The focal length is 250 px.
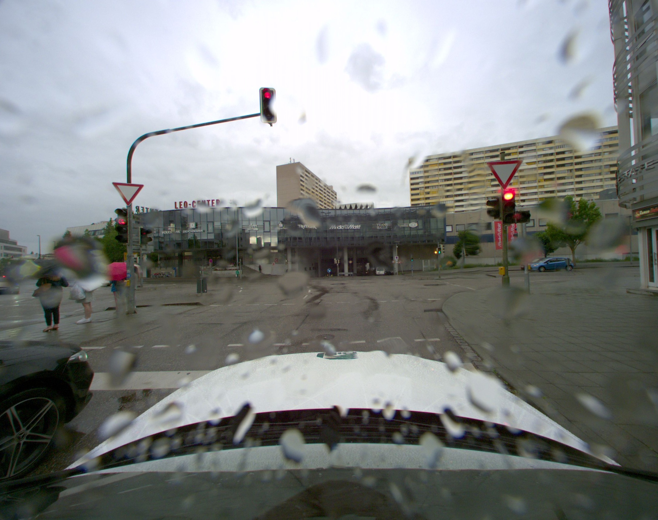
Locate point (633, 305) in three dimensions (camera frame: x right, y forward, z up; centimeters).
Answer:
(818, 673, -127)

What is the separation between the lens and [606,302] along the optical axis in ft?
23.7

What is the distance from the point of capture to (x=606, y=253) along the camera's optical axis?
143 feet

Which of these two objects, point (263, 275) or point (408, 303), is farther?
point (263, 275)

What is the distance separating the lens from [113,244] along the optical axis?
2069 inches

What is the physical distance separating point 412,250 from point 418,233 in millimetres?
8136

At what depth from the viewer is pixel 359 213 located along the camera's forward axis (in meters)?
47.4

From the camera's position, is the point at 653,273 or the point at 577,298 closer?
the point at 577,298

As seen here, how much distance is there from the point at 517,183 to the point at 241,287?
18201 millimetres

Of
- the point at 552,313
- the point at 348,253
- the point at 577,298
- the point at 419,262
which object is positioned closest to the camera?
the point at 552,313

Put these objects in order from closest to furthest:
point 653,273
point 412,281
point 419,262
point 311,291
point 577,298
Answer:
point 577,298 < point 653,273 < point 311,291 < point 412,281 < point 419,262

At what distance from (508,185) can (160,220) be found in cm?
1060

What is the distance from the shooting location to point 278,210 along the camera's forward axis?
44212 millimetres

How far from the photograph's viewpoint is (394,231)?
4723cm

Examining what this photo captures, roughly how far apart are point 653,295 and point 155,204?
1674cm

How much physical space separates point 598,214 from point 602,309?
35.7 metres

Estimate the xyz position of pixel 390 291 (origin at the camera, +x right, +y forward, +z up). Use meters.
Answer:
(2.91, 12.54, -1.67)

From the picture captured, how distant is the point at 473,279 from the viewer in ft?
61.0

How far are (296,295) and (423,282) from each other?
9759mm

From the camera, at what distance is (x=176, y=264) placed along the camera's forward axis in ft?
154

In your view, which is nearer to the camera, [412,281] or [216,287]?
[412,281]

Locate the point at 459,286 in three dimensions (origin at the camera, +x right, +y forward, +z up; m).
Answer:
(7.25, 14.20, -1.56)

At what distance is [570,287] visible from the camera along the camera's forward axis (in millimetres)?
11136
